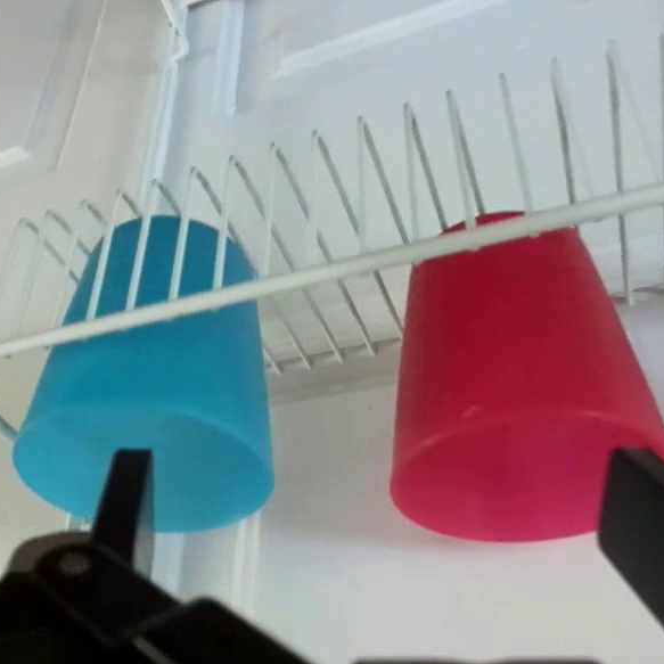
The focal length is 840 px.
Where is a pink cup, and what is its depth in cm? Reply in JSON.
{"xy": [523, 362], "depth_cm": 22.5}
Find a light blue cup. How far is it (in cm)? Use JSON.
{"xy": [164, 386], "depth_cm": 23.1}
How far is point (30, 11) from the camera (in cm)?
72.3
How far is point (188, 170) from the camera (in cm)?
48.1
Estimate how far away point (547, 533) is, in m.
0.25
